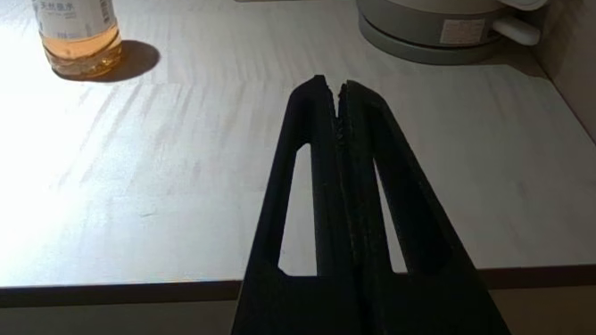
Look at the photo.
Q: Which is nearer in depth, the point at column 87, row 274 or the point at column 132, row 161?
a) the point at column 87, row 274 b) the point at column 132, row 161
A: a
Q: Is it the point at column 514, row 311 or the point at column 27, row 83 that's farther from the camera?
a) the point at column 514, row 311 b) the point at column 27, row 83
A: b
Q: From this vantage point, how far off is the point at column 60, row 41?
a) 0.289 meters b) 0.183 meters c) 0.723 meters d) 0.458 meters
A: d
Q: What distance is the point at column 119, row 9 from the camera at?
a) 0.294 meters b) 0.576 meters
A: b
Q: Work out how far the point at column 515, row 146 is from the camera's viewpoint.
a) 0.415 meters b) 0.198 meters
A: a
